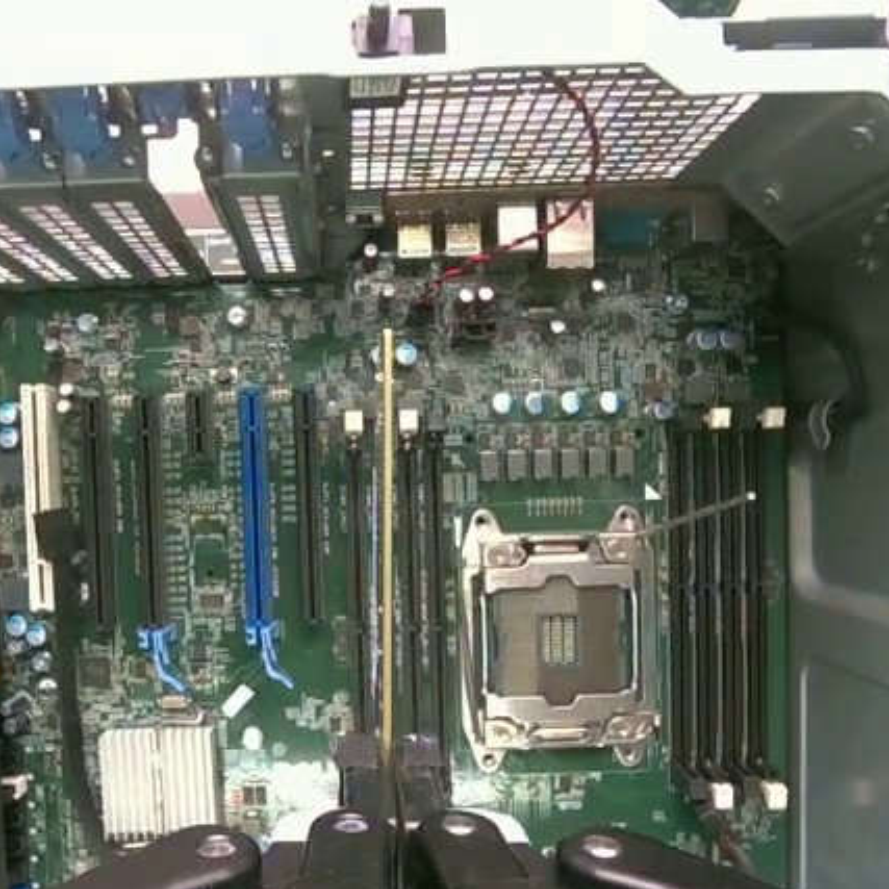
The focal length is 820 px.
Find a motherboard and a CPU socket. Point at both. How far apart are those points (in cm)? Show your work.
Motherboard: pixel (467, 511), depth: about 32.0 cm
CPU socket: pixel (556, 604), depth: about 31.8 cm
Offset across the image: about 5.0 cm
Depth offset = 32.0 - 31.8 = 0.2 cm
Distance = sqrt(offset across the image^2 + depth offset^2) = sqrt(5.0^2 + 0.2^2) = 5.0 cm
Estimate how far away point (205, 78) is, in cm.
16.8
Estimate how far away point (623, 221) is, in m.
0.305
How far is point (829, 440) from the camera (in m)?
0.295
